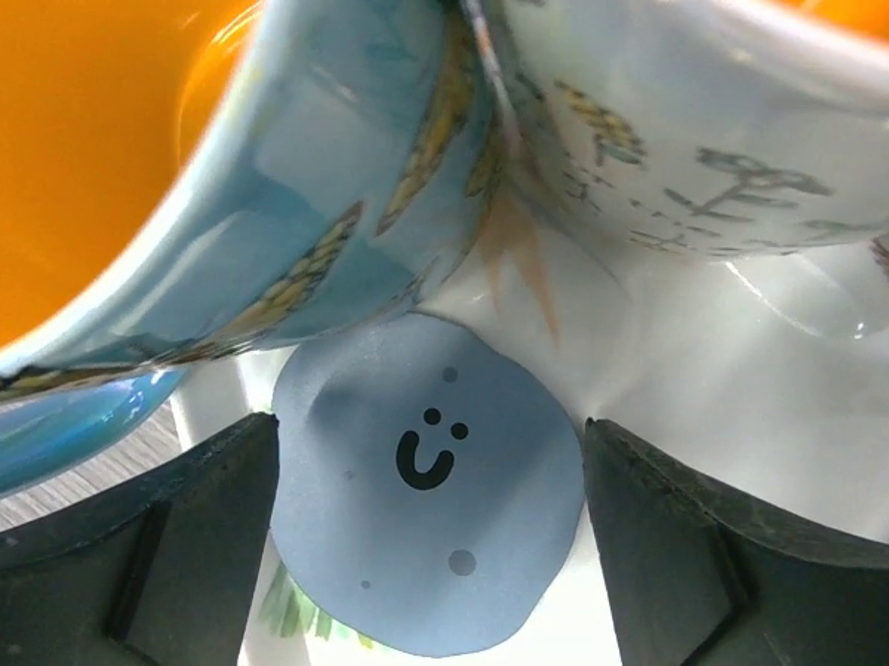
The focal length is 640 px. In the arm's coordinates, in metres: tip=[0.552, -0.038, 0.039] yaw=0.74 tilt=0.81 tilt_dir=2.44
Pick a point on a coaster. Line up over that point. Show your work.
Coaster: pixel (428, 502)
Spot straight below the gripper: (435, 427)
Offset right in the image ≈ -0.001 m
Offset up in the image ≈ -0.019 m
Image right, in the arm's axes = (cos(yaw), sin(yaw)) = (cos(0.74), sin(0.74)) = (0.738, 0.674)
Image up, in the arm's axes = (-sin(yaw), cos(yaw)) = (-0.674, 0.738)
Move = offset right · image right + offset up · image up = -0.001 · (0.738, 0.674) + (-0.019) · (-0.674, 0.738) = (0.012, -0.015) m
New position = tip + move = (0.552, -0.038) + (0.012, -0.015) = (0.564, -0.053) m
Length of the move = √(0.012² + (-0.015)²) = 0.019 m
Already lined up (within 0.02 m)? 0.019 < 0.02, so yes
